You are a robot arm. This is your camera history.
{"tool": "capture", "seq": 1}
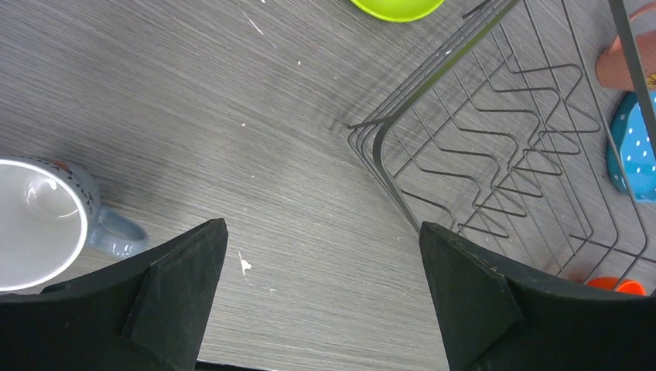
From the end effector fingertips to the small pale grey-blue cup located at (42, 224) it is 22.3 centimetres.
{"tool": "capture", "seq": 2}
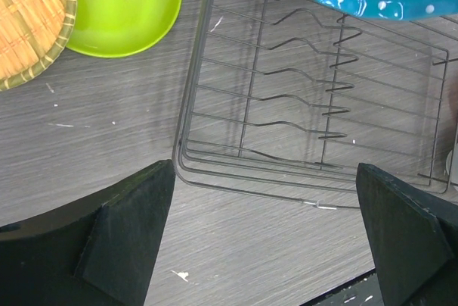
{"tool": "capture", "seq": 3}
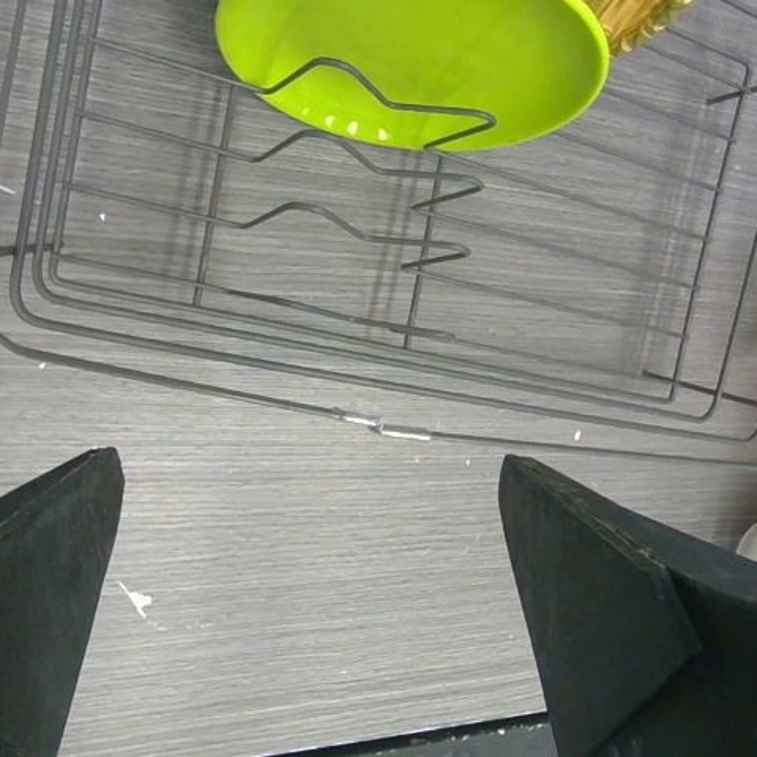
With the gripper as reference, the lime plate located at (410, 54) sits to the right.
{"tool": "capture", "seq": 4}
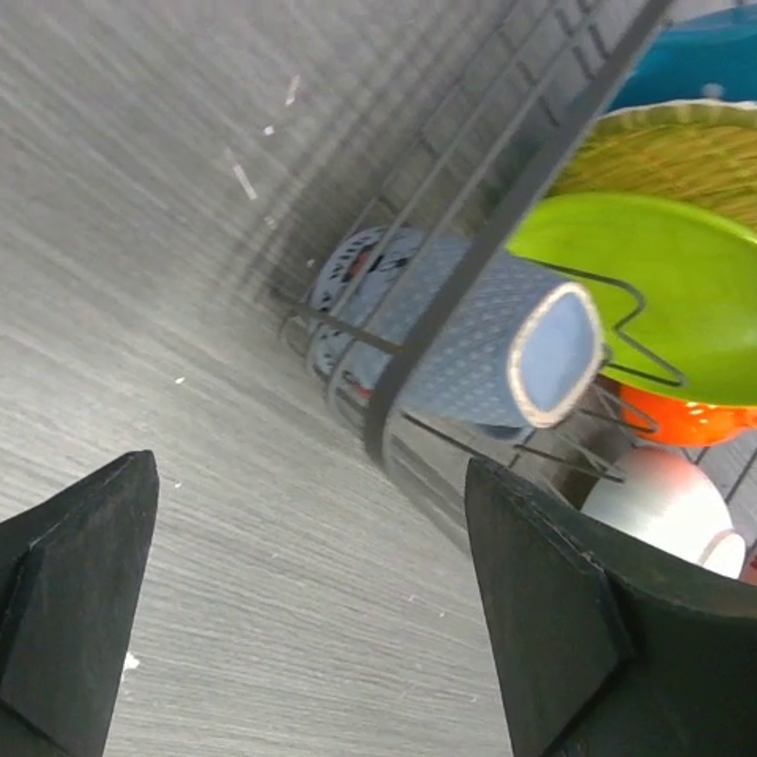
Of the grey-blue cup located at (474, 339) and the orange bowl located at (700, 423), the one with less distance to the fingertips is the grey-blue cup.
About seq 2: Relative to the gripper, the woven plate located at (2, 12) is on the left.
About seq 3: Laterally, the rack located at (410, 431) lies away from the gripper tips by 5.5 centimetres to the right.
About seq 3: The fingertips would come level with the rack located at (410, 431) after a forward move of 14.3 centimetres.
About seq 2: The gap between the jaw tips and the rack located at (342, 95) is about 32.2 centimetres.
